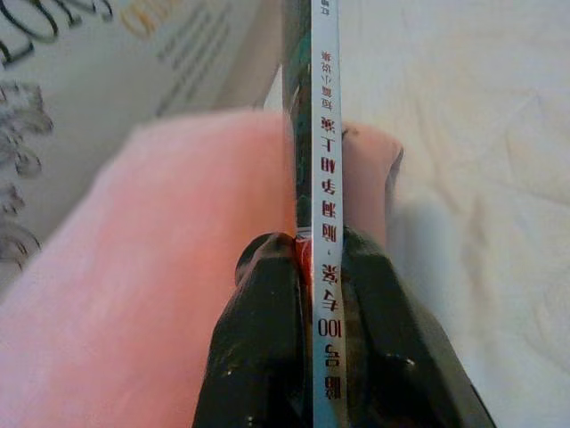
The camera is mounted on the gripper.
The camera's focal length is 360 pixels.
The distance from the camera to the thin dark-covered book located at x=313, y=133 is 8.3 centimeters.
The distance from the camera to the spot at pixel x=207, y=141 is 27.6 centimeters.
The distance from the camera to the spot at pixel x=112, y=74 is 42.7 centimeters.
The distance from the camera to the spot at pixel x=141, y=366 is 15.3 centimeters.
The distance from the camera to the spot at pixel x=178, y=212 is 21.4 centimeters.
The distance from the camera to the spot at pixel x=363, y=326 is 6.3 centimeters.
